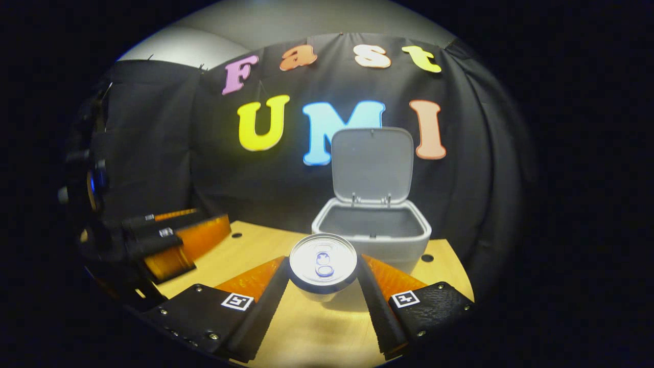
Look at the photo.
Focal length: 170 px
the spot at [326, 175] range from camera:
27 inches.
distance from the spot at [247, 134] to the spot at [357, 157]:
25 inches.
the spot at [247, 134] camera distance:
28 inches.
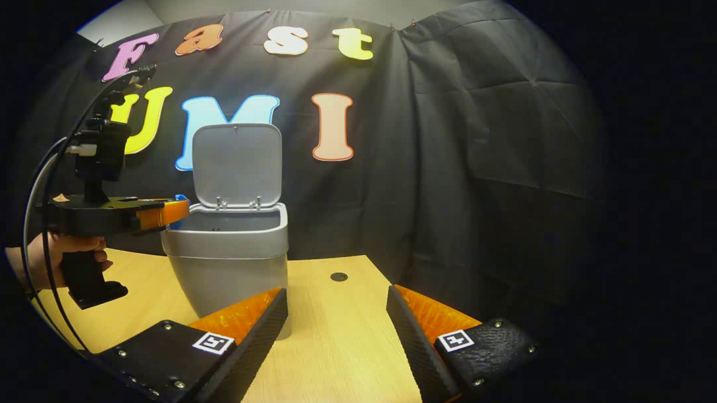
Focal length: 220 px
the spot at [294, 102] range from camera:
27 inches.
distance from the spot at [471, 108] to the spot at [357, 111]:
18 inches.
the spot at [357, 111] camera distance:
31 inches.
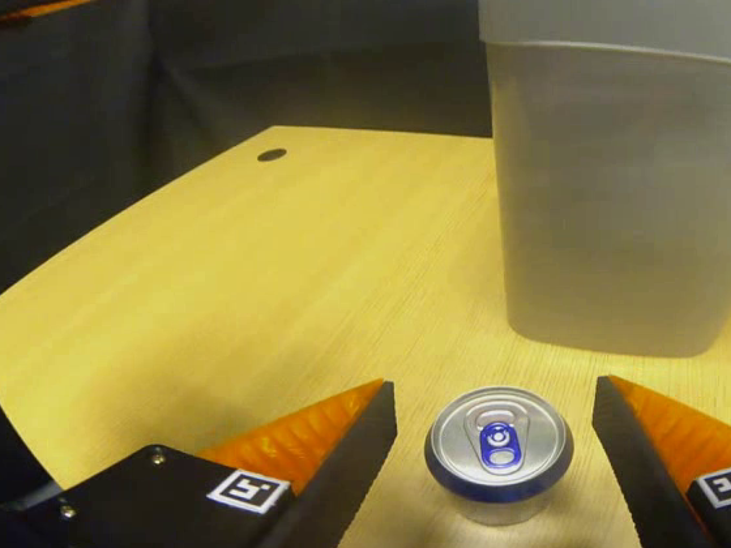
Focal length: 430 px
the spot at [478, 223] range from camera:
18 inches.
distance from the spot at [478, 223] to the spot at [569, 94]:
11 inches.
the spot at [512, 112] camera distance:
8 inches.
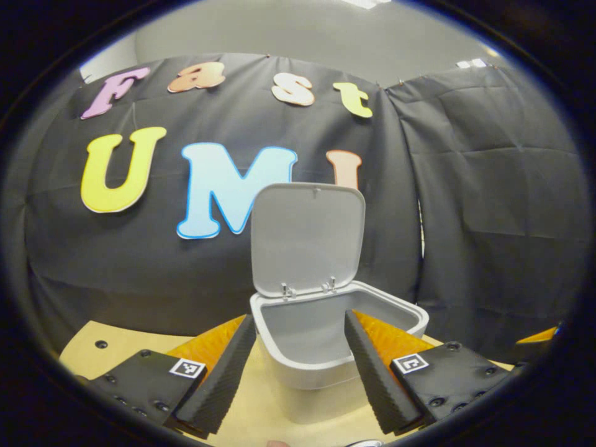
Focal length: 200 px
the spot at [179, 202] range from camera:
22 inches.
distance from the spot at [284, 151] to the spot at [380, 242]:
24 inches.
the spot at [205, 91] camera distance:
24 inches.
